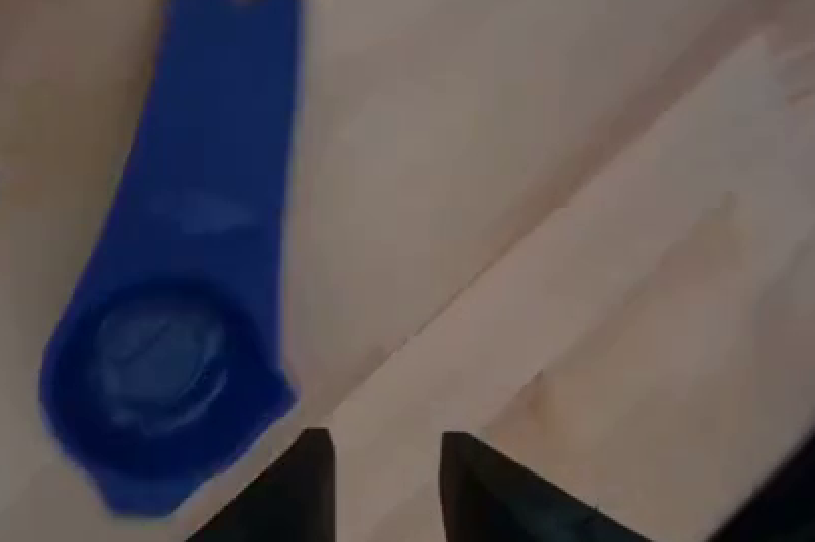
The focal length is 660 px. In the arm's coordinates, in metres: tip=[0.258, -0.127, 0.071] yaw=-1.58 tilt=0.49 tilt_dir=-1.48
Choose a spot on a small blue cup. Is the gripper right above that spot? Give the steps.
Small blue cup: pixel (164, 377)
Going straight down, the gripper lands at: (248, 351)
Offset right in the image ≈ -0.022 m
Offset up in the image ≈ -0.004 m
Image right, in the arm's axes = (cos(yaw), sin(yaw)) = (cos(-1.58), sin(-1.58)) = (-0.009, -1.000)
Image up, in the arm's axes = (-sin(yaw), cos(yaw)) = (1.000, -0.009)
Move = offset right × image right + offset up × image up = -0.022 × (-0.009, -1.000) + (-0.004) × (1.000, -0.009) = (-0.004, 0.022) m
New position = tip + move = (0.258, -0.127) + (-0.004, 0.022) = (0.254, -0.105) m
Length of the move = √((-0.004)² + 0.022²) = 0.022 m
Lined up (within 0.02 m)? 0.022 ≥ 0.02, so no
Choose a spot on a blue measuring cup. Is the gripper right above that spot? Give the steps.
Blue measuring cup: pixel (172, 327)
Going straight down, the gripper lands at: (248, 351)
Offset right in the image ≈ -0.019 m
Offset up in the image ≈ 0.009 m
Image right, in the arm's axes = (cos(yaw), sin(yaw)) = (cos(-1.58), sin(-1.58)) = (-0.009, -1.000)
Image up, in the arm's axes = (-sin(yaw), cos(yaw)) = (1.000, -0.009)
Move = offset right × image right + offset up × image up = -0.019 × (-0.009, -1.000) + 0.009 × (1.000, -0.009) = (0.009, 0.019) m
New position = tip + move = (0.258, -0.127) + (0.009, 0.019) = (0.267, -0.108) m
Length of the move = √(0.009² + 0.019²) = 0.021 m
Lined up (within 0.02 m)? 0.021 ≥ 0.02, so no
